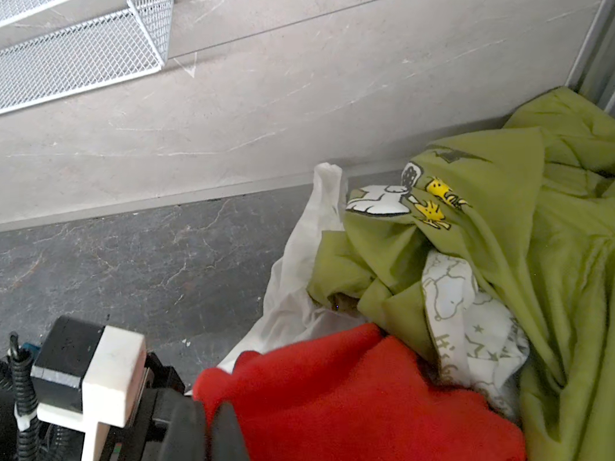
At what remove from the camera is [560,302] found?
14.62 inches

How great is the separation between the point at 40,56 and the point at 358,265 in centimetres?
40.1

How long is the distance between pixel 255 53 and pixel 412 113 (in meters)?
0.228

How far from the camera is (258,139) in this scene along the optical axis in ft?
1.852

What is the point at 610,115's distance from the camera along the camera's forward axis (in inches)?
21.56

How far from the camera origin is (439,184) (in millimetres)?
408

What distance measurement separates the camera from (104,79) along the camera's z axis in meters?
0.325

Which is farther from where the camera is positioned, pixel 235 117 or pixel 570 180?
pixel 235 117

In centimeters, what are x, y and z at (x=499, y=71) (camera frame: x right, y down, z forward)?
(21.7, -18.1, 52.8)

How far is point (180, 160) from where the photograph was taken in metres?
0.583

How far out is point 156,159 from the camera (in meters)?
0.575

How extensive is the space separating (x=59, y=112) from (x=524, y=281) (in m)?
0.559

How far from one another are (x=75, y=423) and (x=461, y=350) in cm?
29.0

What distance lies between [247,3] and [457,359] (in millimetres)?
371

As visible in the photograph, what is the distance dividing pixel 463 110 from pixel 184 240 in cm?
41.7

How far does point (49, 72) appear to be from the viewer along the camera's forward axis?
0.342 meters

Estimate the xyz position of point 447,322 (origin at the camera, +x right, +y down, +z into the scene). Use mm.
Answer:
(104, 67, 360)

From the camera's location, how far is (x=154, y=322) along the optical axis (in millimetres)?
513

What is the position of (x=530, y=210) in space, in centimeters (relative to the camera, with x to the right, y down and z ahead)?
(18.0, -1.9, 39.5)

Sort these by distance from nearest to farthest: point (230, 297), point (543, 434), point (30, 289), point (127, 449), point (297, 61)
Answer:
point (127, 449), point (543, 434), point (297, 61), point (230, 297), point (30, 289)

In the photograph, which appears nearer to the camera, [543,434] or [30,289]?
[543,434]

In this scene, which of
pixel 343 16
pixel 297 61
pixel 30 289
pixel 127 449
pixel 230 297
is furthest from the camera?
pixel 30 289
